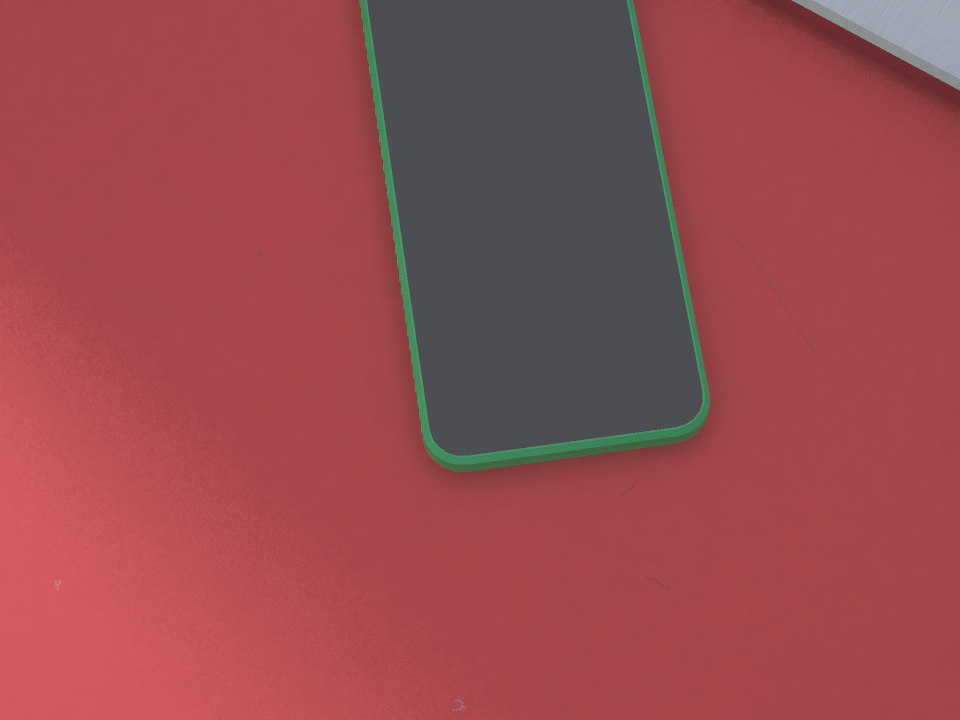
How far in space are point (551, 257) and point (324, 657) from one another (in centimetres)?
12.5

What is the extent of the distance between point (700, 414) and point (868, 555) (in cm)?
5.7

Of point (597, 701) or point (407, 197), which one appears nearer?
point (597, 701)

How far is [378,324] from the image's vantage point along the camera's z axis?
0.71m

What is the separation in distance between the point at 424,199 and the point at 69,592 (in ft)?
0.47

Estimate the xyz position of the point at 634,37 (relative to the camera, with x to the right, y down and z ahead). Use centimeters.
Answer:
(4.4, -9.1, 73.4)

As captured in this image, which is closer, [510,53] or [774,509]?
[774,509]

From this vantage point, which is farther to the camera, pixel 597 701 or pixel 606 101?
pixel 606 101

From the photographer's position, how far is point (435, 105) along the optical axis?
0.73 m

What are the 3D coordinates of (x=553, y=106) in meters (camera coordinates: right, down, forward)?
(0.020, -0.071, 0.725)

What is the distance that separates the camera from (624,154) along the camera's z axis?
71.9cm

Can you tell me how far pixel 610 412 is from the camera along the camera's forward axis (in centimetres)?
68.8

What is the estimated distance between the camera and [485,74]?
0.73 metres

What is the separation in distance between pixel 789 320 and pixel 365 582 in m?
0.14

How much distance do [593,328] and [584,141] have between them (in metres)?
0.06

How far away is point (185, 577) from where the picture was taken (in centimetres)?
67.9

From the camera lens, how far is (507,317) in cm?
69.9

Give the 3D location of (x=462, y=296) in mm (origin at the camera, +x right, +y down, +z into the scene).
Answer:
(-5, -17, 702)

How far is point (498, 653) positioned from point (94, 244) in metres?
0.16

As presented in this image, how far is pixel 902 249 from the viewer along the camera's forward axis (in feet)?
2.35

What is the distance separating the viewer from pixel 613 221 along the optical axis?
711 millimetres
